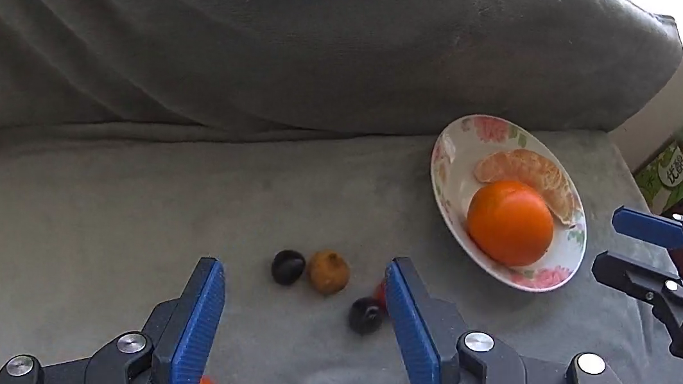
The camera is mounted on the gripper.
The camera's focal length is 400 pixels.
**Question:** Edge to edge, how wide is the small brown fruit in cm? Round it.
**Answer:** About 3 cm.

**Question:** Who's closer to the camera, the plate or the orange near (510, 223)?
**Answer:** It looks like the orange is nearer.

**Question:** please estimate depth for the small brown fruit
(Unit: cm) Round it.
**Answer:** Roughly 25 cm from the viewpoint.

